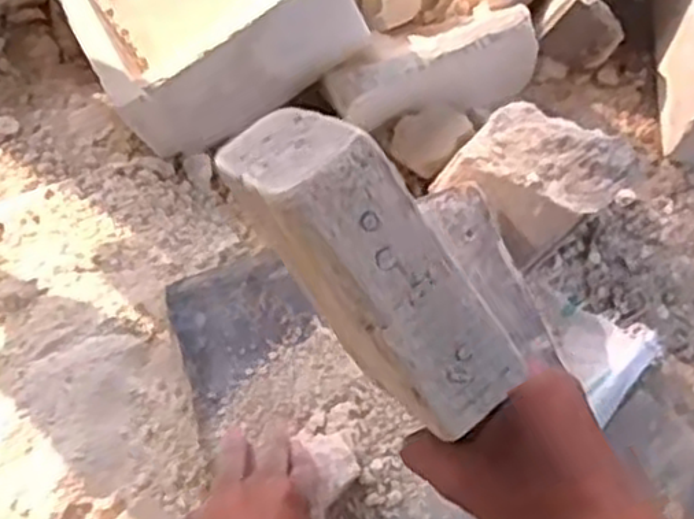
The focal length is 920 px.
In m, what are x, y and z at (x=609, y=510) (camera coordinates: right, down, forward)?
(0.115, 0.109, 0.410)

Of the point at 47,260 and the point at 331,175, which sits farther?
the point at 47,260

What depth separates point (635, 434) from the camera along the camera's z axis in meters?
0.682

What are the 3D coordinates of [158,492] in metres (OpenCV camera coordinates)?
(-0.123, 0.152, 0.605)

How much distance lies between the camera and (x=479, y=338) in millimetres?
392

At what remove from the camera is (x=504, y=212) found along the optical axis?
2.282ft

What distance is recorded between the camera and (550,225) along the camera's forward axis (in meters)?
0.675

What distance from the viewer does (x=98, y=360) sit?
0.635 m

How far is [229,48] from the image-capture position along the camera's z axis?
68.4 centimetres

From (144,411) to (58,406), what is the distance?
5.7 centimetres

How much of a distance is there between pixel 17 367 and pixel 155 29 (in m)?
0.289

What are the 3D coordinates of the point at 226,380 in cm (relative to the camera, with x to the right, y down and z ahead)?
(-8.2, 8.2, 63.2)

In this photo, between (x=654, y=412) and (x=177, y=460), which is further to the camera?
(x=654, y=412)

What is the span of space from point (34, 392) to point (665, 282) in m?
0.480

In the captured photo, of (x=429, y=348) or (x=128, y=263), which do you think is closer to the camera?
(x=429, y=348)

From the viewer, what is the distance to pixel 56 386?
61.6 centimetres

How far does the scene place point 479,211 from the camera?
0.670 metres

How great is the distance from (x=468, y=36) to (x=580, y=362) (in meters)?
0.265

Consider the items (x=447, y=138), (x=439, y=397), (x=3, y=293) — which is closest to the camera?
(x=439, y=397)

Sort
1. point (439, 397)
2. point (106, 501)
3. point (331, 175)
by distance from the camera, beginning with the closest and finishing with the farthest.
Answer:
point (331, 175) < point (439, 397) < point (106, 501)

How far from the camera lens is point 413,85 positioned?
735 mm

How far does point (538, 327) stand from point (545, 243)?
0.077 meters

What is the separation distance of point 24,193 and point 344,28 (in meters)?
0.291
